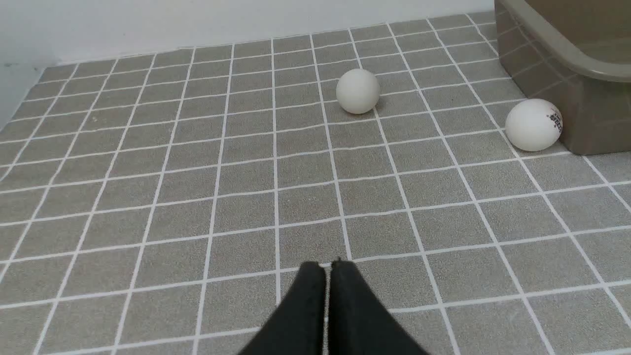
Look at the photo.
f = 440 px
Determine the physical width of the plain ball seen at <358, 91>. 0.040 m wide.
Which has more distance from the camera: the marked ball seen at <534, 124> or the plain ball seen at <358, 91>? The plain ball lies farther out.
